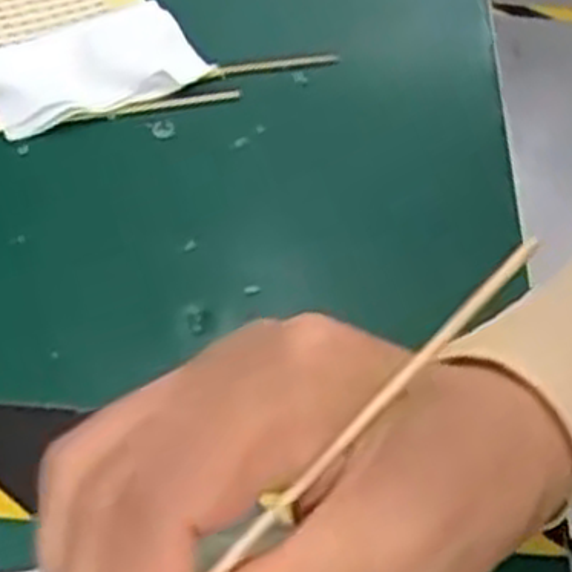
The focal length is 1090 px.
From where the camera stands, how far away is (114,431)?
0.232 meters

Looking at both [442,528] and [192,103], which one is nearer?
[442,528]

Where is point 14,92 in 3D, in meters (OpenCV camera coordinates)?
(-0.110, -0.079, 0.441)

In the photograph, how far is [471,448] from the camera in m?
0.232

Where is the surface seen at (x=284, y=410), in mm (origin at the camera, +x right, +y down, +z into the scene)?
(0, 23, 209)

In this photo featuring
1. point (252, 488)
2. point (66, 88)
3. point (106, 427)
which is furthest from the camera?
point (66, 88)

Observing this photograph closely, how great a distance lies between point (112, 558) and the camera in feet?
0.698

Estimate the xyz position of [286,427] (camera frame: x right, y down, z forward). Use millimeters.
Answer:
(0, 26, 209)

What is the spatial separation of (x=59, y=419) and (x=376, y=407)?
0.163 m

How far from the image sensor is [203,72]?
46.1cm

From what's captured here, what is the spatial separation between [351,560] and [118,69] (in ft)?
0.939

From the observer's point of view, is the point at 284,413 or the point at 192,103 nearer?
the point at 284,413

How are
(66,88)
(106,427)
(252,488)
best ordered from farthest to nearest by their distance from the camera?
(66,88) > (106,427) > (252,488)

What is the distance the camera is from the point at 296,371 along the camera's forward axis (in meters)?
0.212

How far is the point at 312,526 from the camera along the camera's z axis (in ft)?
0.707

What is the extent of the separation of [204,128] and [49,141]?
6.3cm

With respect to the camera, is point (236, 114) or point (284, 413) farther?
point (236, 114)

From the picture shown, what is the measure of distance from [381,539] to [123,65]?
287mm

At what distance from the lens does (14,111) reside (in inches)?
17.21

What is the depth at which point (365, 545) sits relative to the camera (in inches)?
8.47

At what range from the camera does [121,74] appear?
44.9 centimetres

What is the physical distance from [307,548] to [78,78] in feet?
0.921
